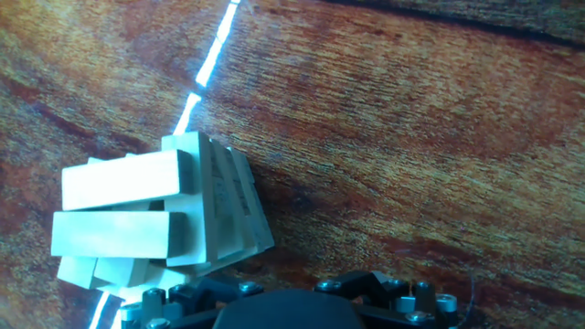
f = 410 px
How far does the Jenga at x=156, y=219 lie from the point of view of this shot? 222 mm from the camera.
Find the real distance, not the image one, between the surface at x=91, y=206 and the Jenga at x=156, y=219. It's about 42 mm.
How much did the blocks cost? Can't tell from the photo.
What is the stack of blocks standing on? A brown wood-grained surface.
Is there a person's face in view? No, there isn't.
